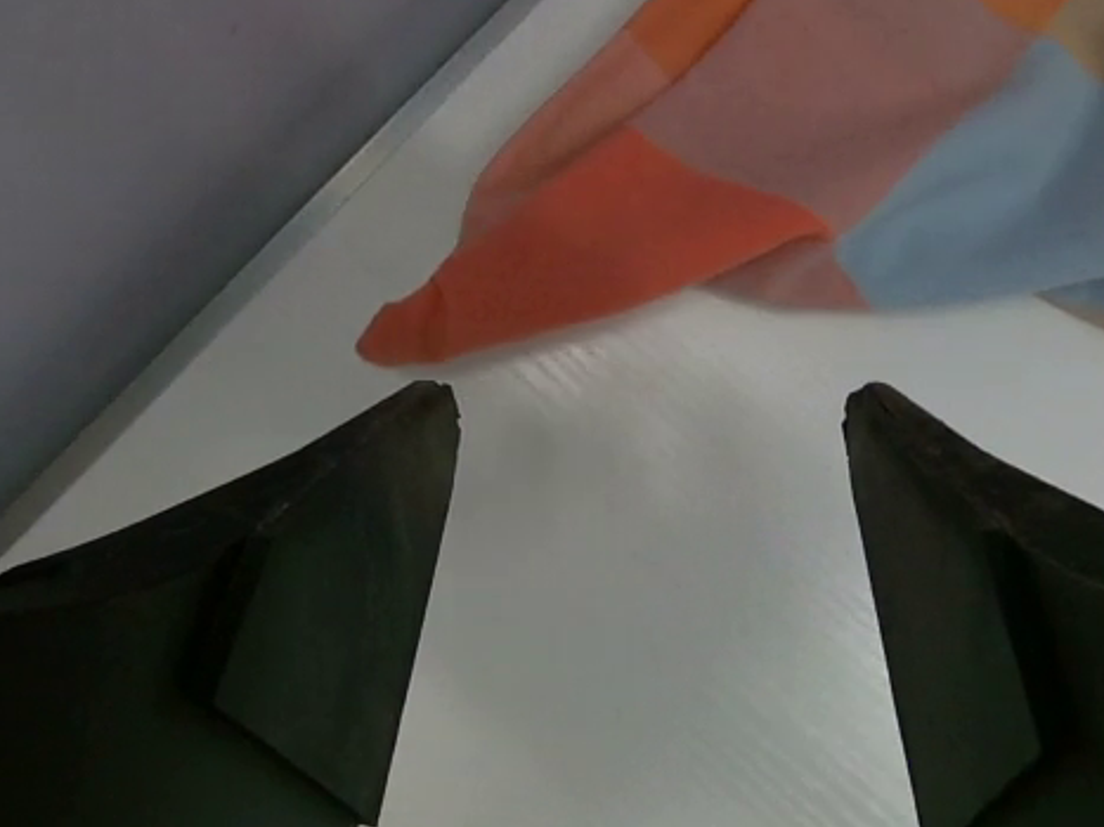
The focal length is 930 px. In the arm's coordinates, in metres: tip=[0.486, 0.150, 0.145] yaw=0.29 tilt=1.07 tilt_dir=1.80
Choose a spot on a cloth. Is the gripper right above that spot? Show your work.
Cloth: at (1076, 31)
Spot straight below the gripper: (623, 430)
Gap right in the image ≈ 0.131 m
Gap up in the image ≈ 0.114 m
Image right, in the arm's axes = (cos(yaw), sin(yaw)) = (cos(0.29), sin(0.29)) = (0.958, 0.286)
Image up, in the arm's axes = (-sin(yaw), cos(yaw)) = (-0.286, 0.958)
Move = gap right × image right + gap up × image up = 0.131 × (0.958, 0.286) + 0.114 × (-0.286, 0.958) = (0.093, 0.147) m
Goal = tip + move = (0.486, 0.150) + (0.093, 0.147) = (0.579, 0.297) m
Length of the move = √(0.093² + 0.147²) = 0.174 m
Lined up (within 0.02 m)? 0.174 ≥ 0.02, so no
